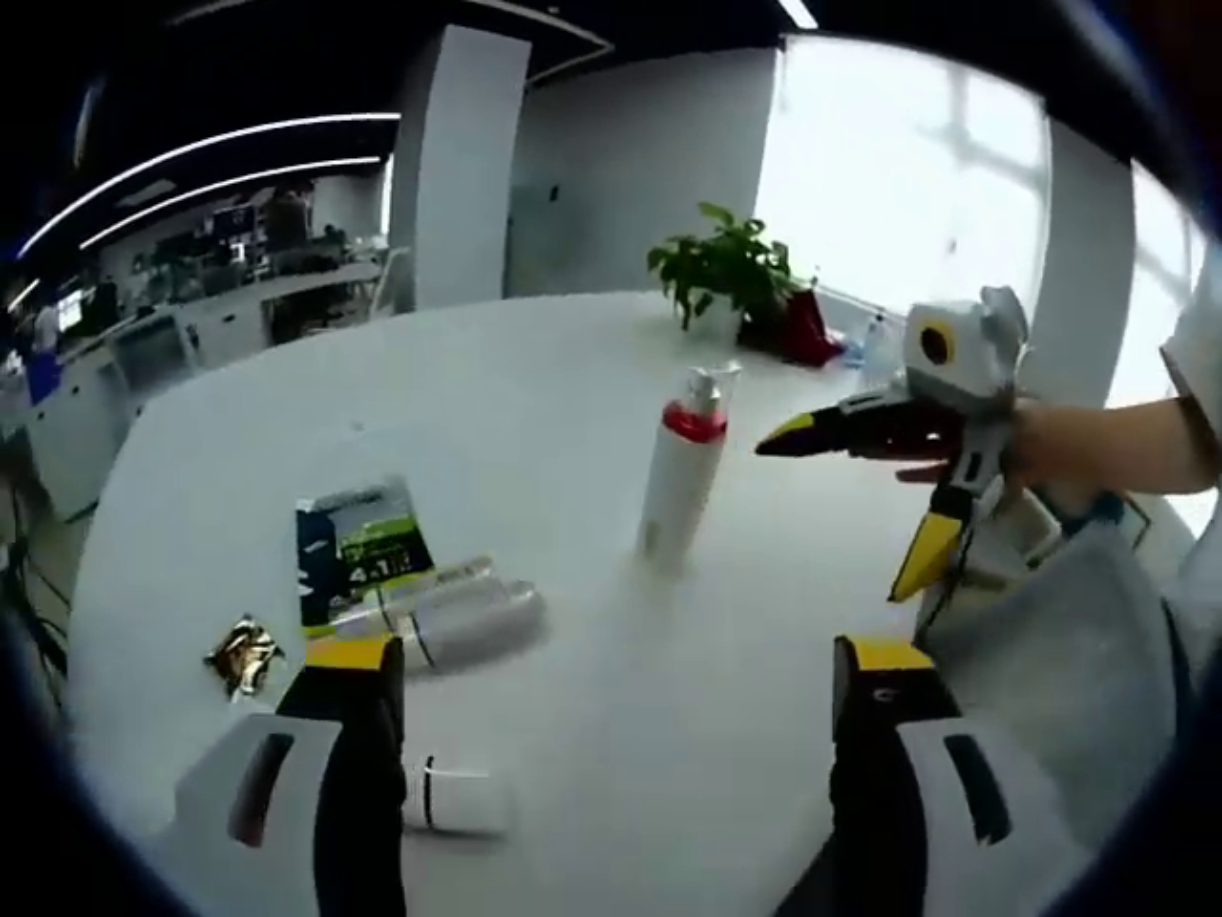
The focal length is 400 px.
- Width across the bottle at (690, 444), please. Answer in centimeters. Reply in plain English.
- A grasp on the bottle at (690, 444) requires a jaw opening of about 4.2 cm.
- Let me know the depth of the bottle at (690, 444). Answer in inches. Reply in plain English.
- The bottle at (690, 444) sits 10.1 in from the camera.
